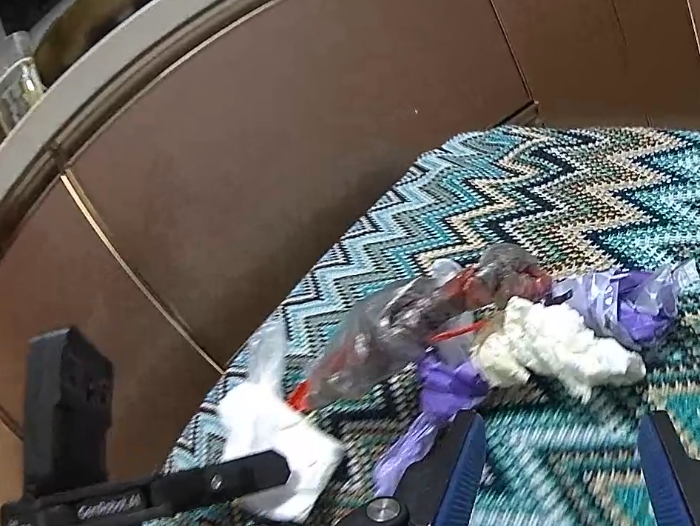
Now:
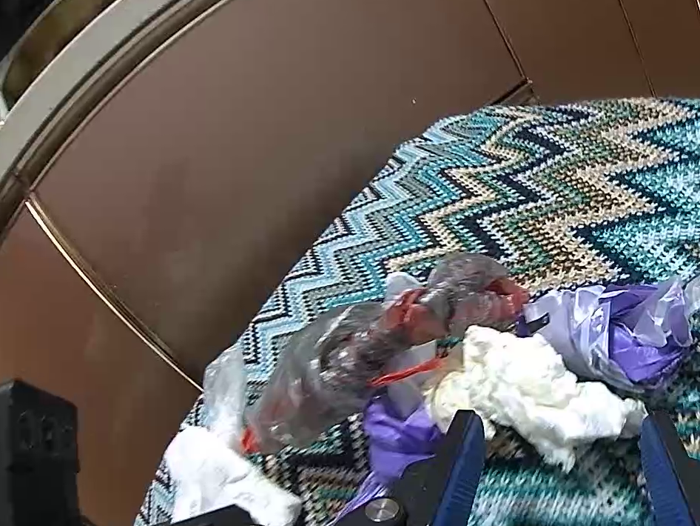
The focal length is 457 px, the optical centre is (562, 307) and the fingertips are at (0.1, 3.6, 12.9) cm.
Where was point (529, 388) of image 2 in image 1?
[560, 338]
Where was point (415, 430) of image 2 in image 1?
[464, 376]
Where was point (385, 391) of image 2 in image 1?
[436, 348]
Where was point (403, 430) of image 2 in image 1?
[454, 375]
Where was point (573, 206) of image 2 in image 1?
[583, 215]
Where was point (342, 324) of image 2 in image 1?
[407, 293]
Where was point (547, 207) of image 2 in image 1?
[561, 215]
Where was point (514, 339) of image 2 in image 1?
[546, 307]
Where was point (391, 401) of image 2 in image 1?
[440, 356]
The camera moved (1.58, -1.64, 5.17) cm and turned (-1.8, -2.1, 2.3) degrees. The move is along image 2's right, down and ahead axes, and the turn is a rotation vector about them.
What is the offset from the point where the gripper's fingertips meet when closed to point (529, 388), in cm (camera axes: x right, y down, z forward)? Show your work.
Match in image 1: (560, 338)
Lens distortion: small
With the camera's turn undone = (560, 338) rotated by (1.8, 2.1, -2.3) degrees = (578, 323)
Disparity in y = 323 - 388 = -65 px
Pixels from centre = 323 - 307 = 16 px
Depth = (focal length * move down - pixels from centre * move ahead) / disparity = (457 * (-1.64) - 16 * 5.17) / (-65) = (-749.48 - 82.72) / (-65) = -832.2 / (-65) = 12.8 cm
Right of the camera = (x - centre x) * depth / focal length = (529 - 562) * 12.8 / 457 = -0.9 cm
Down from the camera = (y - centre y) * depth / focal length = (388 - 307) * 12.8 / 457 = 2.3 cm
From the fingertips = (right, down, depth) - fingertips = (-0.9, 2.3, 12.8) - (0.1, 3.6, 12.9) = (-1.0, -1.3, -0.1) cm
If I closed now, would that point be between the fingertips? maybe
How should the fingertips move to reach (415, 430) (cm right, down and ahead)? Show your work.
Match in image 1: (464, 376)
Lens distortion: too large to triangulate
Estimated depth: about 14.6 cm
Right of the camera: about -5.0 cm
Down from the camera: about 4.2 cm
From the fingertips = (right, down, depth) - fingertips = (-5.0, 4.2, 14.6) - (0.1, 3.6, 12.9) = (-5.1, 0.6, 1.7) cm
If I closed now, would that point be between the fingertips? no
